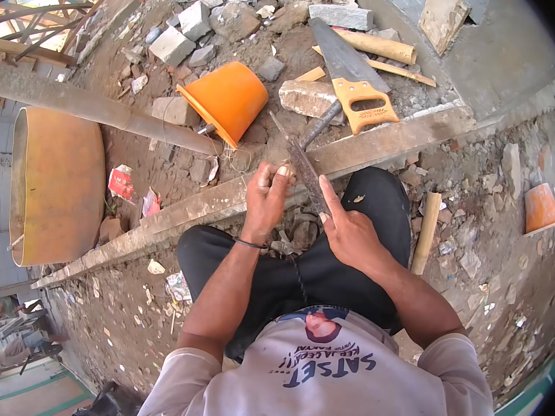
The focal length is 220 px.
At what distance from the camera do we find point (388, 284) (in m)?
0.312

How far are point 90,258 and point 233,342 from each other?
0.826 metres

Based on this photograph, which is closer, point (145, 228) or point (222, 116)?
point (222, 116)

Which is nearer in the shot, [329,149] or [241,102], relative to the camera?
[329,149]

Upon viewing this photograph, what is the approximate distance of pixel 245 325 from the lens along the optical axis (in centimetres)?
46.3

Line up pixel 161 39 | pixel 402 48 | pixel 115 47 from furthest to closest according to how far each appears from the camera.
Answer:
pixel 115 47 > pixel 161 39 > pixel 402 48

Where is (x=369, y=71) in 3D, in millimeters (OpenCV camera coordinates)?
(228, -322, 428)

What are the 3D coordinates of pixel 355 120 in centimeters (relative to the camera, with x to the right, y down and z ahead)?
(16.6, -18.1, 42.4)

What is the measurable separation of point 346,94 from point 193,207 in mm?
443

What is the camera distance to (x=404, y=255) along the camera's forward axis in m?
0.404

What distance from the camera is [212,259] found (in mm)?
465

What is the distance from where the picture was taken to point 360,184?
44.2 centimetres

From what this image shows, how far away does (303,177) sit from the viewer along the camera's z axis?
0.407m

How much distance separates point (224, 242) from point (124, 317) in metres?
1.319

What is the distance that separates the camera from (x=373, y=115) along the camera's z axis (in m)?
0.405

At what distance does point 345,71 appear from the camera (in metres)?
0.465

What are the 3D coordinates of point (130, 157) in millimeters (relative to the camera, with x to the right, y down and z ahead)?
(-672, -237, 853)

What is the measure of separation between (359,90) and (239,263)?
44.1 cm

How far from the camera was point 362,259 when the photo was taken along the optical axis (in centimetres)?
32.6

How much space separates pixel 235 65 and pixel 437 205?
2.448 feet

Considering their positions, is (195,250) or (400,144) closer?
(400,144)

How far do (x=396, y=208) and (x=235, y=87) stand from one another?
0.452 metres

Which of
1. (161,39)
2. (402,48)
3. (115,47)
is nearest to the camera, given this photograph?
(402,48)
